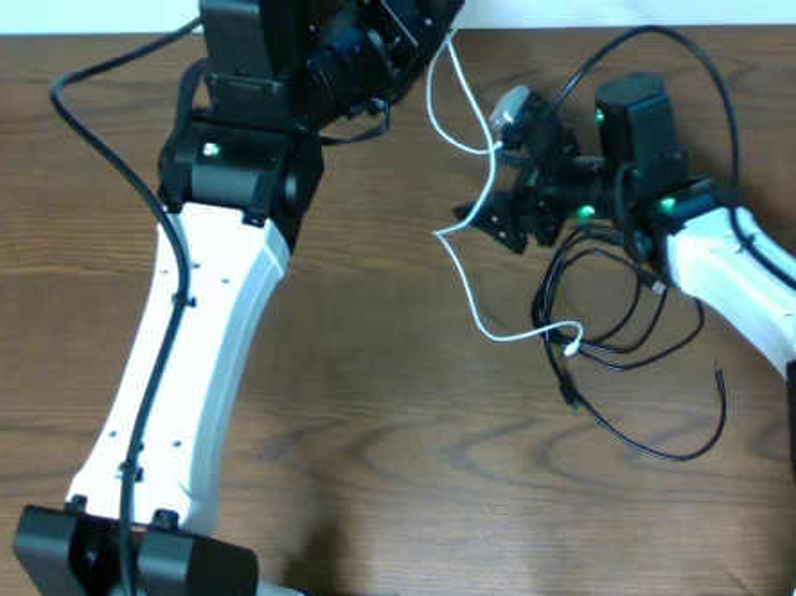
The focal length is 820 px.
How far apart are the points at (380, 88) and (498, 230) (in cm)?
23.9
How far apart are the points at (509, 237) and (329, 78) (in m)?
0.28
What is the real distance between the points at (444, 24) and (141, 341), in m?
0.32
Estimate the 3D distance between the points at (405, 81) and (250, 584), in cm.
35.7
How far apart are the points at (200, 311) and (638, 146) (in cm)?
37.6
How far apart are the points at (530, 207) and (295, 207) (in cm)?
29.0
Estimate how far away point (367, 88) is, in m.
0.57
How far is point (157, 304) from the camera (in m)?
0.45
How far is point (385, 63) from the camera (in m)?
0.57
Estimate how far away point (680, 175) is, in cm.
68.5
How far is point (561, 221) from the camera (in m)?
0.79
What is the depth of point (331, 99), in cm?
54.6
